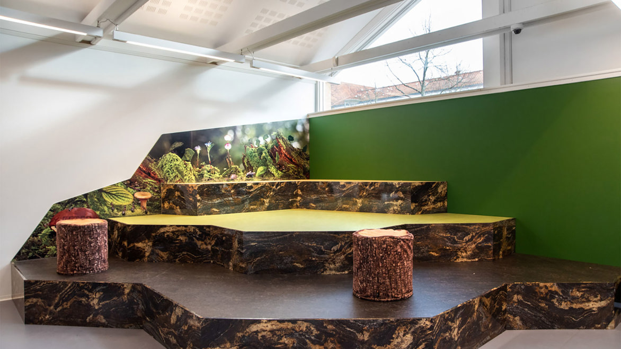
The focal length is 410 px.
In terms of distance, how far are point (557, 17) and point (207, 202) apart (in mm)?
3704

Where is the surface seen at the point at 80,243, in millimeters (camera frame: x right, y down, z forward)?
(-1679, 507, 3014)

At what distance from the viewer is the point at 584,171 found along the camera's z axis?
11.0ft

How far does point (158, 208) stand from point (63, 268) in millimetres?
1375

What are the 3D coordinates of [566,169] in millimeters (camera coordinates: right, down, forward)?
(2139, -40, 3441)

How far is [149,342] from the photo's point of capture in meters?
2.51

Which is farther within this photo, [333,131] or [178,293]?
[333,131]

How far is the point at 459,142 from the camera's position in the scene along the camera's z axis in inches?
163

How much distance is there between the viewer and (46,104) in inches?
141

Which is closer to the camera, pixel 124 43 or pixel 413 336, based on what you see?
pixel 413 336

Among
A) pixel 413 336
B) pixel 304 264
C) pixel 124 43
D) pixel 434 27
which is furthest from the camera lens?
pixel 434 27

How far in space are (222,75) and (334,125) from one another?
1.55 metres

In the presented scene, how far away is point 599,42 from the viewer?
3.60 metres

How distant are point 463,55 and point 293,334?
3661mm

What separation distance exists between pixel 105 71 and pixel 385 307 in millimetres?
3343

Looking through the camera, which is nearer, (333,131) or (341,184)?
(341,184)

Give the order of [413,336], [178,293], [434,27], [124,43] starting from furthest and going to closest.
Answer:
[434,27]
[124,43]
[178,293]
[413,336]

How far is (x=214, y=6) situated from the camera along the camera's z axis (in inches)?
167

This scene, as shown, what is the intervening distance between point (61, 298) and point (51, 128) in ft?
5.17

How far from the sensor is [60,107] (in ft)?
12.0

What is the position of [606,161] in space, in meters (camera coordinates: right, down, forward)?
(2.33, -0.10, 3.24)

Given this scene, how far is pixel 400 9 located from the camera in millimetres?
4953

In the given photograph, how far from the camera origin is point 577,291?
268cm
